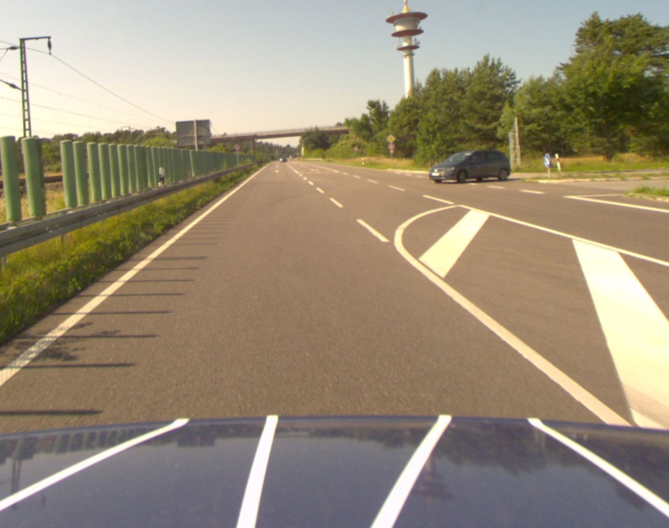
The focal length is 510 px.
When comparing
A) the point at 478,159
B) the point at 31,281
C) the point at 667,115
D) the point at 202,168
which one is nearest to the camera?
the point at 31,281

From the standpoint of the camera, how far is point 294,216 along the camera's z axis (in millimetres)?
13559

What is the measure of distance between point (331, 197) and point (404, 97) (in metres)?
48.2

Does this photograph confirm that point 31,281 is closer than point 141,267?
Yes

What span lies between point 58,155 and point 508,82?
183 ft

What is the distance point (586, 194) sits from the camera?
58.9 ft

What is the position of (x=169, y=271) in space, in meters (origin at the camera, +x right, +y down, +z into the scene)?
(-2.49, 0.12, 7.51)

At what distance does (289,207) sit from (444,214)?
476 cm

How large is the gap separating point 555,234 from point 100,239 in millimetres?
8736

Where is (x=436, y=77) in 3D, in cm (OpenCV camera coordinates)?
(1365, -2527, 6790)

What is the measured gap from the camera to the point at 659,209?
1351 centimetres

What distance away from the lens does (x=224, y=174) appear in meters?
30.3

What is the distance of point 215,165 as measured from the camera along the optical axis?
28.2 meters

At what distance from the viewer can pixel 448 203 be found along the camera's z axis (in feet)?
52.9

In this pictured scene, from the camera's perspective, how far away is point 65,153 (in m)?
8.22

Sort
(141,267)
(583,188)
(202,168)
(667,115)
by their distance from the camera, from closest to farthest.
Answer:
(141,267)
(583,188)
(202,168)
(667,115)

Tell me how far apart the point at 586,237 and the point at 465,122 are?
155 ft

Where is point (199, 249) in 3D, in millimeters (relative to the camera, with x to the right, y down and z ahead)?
(-2492, -254, 9173)

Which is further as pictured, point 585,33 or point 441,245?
point 585,33

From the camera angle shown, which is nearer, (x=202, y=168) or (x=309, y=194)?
(x=309, y=194)

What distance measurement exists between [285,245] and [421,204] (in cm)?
767

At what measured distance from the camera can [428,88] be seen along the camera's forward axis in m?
70.1

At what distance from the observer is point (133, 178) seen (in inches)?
483
